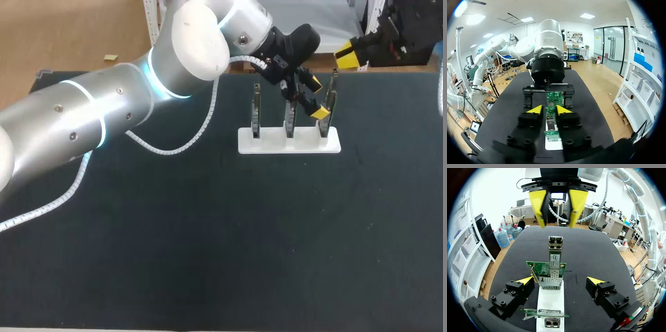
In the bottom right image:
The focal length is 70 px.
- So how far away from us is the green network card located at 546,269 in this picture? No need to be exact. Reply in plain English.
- Roughly 12cm from the viewpoint.
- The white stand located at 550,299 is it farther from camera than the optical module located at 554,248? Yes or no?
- Yes
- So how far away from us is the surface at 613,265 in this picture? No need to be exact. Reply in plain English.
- The camera is 29cm from the surface at 613,265.
